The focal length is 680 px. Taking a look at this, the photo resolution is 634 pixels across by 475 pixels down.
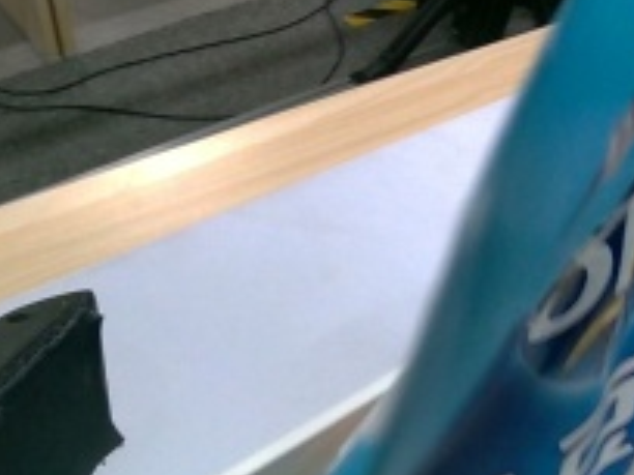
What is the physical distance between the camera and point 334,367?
317 millimetres

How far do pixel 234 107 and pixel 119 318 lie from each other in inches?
46.90

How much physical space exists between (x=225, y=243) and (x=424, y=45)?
4.684ft

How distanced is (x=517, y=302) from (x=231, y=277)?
0.25 meters

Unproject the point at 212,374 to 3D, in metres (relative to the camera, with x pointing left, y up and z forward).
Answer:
(0.047, -0.063, 0.308)

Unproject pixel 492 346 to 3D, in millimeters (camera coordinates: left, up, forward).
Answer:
(-27, -17, 103)

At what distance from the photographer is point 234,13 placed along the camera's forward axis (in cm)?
168.7

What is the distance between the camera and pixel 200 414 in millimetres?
295

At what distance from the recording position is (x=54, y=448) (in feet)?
0.26

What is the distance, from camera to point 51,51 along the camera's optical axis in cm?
146.7

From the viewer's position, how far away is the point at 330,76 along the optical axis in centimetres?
158.6

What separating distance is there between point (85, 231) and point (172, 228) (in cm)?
4.7

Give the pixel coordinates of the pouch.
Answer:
(598, 333)

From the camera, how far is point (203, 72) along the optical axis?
1.53 meters

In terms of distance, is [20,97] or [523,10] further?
[523,10]

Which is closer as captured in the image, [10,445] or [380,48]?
[10,445]

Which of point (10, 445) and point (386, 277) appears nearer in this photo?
point (10, 445)

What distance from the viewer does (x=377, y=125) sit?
0.46m
